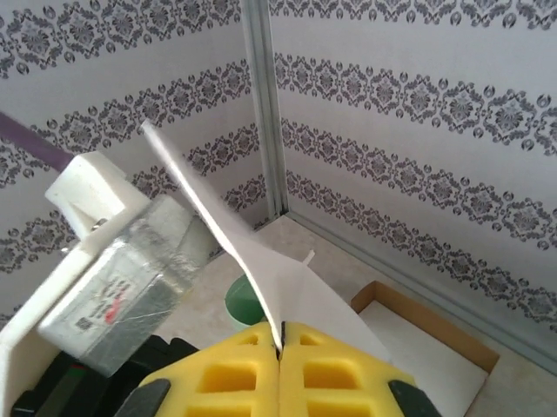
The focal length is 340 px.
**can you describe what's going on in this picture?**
a yellow gripper is holding a thin white piece in a corner with dark floral bands on the pale walls. behind it on the floor are a green round container and a shallow cardboard box with a white inside. on the left there's a silvery block with a label, a white bracket and a purple cable or tube.

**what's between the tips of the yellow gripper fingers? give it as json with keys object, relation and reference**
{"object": "thin white piece", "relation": "between", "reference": "yellow gripper fingers"}

**Estimate how far from the lens the pale mint-green round container near (246, 303) is. Measure in meters. Use a full sentence.**
The pale mint-green round container near (246, 303) sits about 0.497 meters away.

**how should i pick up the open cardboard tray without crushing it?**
lift gently by opposite sides

**As seen in the photo, which lies farther from the camera: the shallow cardboard box near (435, 339) or the spot at pixel (22, 76)? Tell me briefly.**
The shallow cardboard box near (435, 339), it's more distant.

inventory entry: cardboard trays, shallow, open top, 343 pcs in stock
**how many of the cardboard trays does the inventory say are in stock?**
the inventory lists 343 pcs in stock.

